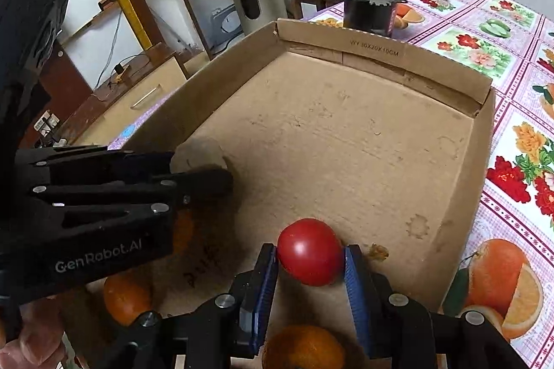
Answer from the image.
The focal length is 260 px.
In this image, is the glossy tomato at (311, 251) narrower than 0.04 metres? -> yes
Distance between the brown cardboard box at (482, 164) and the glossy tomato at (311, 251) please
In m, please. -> 0.100
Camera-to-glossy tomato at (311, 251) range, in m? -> 0.108
